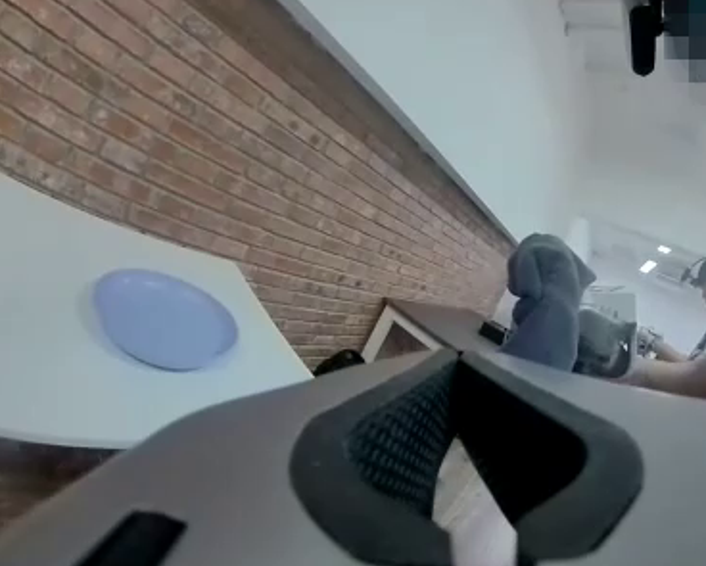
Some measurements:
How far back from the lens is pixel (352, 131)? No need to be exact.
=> ~92 centimeters
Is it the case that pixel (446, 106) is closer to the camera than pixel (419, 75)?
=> no
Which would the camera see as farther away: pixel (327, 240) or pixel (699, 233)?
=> pixel (699, 233)
